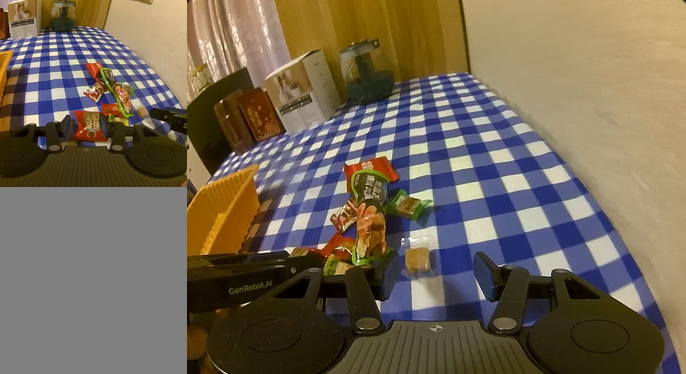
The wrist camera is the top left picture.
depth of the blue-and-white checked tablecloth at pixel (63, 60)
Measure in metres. 0.282 m
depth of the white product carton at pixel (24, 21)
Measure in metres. 0.295 m
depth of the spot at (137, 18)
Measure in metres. 0.363 m
